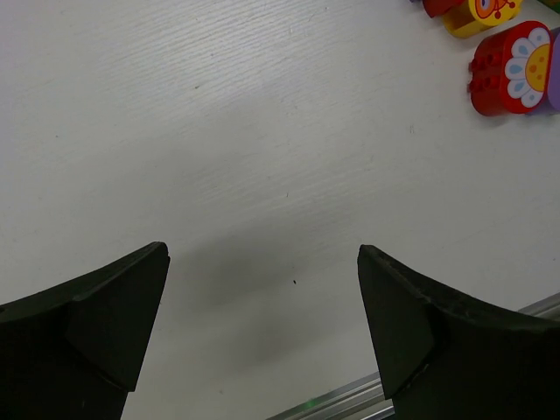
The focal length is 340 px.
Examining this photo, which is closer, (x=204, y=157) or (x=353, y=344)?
(x=204, y=157)

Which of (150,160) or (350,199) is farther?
(350,199)

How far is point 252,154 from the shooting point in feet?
0.882

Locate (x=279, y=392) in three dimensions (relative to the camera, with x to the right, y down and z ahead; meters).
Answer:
(0.006, 0.167, 0.319)

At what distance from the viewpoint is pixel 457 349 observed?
0.223 ft

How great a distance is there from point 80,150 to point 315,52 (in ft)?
0.625

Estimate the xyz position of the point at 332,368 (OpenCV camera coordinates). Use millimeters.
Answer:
(56, 145, 319)

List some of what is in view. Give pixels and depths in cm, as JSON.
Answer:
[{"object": "red flower block", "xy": [512, 69], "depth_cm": 24.5}]

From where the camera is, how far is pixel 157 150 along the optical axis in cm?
26.0

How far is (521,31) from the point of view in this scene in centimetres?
24.1

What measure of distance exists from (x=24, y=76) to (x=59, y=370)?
24.6 centimetres

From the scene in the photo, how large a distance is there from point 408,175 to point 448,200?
4.5 cm

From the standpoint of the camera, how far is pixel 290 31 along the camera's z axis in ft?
0.829

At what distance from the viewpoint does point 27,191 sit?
0.256 m

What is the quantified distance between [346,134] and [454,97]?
95mm

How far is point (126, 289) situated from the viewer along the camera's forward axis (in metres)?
0.111

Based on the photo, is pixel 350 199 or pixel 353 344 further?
pixel 353 344

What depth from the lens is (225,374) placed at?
30.8cm
